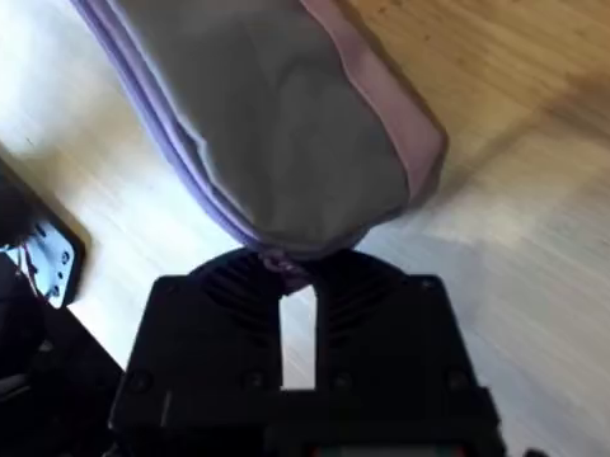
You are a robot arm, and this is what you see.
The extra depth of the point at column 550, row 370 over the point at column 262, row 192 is 34 mm.
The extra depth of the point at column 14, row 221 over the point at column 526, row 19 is 200 mm.
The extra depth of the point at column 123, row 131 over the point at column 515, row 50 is 130 mm.
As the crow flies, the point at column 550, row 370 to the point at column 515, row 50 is 137 mm.
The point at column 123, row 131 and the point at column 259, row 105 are 177 mm apart.
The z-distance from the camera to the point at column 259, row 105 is 178 mm.
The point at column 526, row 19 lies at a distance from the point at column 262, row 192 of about 124 mm.
